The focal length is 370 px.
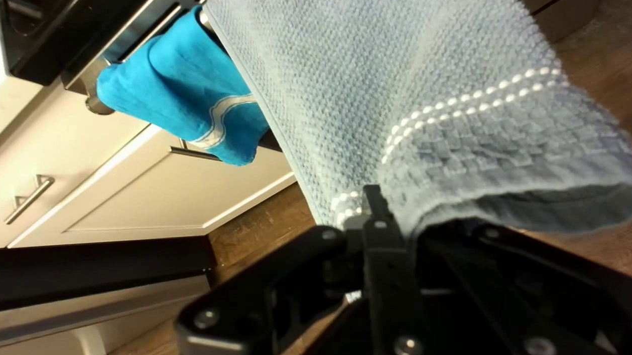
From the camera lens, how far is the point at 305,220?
3.963 ft

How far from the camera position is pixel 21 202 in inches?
25.62

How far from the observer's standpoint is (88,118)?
52.6cm

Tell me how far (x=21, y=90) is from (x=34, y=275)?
0.610m

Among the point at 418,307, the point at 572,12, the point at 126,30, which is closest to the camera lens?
the point at 418,307

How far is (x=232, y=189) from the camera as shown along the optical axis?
984 mm

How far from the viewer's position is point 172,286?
3.940 ft

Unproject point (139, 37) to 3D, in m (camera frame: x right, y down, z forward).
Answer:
(-0.201, -0.159, 0.421)

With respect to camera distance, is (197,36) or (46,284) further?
(46,284)

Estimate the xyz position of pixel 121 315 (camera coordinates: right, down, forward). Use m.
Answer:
(-0.545, 0.388, 1.040)

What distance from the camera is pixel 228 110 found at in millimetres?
541

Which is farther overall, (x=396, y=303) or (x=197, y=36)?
(x=197, y=36)

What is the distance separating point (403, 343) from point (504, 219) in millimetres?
71

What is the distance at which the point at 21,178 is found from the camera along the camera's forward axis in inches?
23.36

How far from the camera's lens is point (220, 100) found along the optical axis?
0.509m

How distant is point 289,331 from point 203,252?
130.3 centimetres

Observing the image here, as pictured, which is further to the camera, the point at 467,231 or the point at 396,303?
the point at 467,231

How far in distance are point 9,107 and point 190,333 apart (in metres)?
0.507

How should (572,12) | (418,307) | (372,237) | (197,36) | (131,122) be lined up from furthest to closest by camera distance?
(572,12)
(131,122)
(197,36)
(372,237)
(418,307)

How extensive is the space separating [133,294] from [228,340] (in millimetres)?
1153

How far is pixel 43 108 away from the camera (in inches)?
18.76

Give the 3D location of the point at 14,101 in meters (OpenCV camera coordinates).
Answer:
(-0.352, -0.089, 0.435)

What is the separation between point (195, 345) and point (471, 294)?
0.064 metres
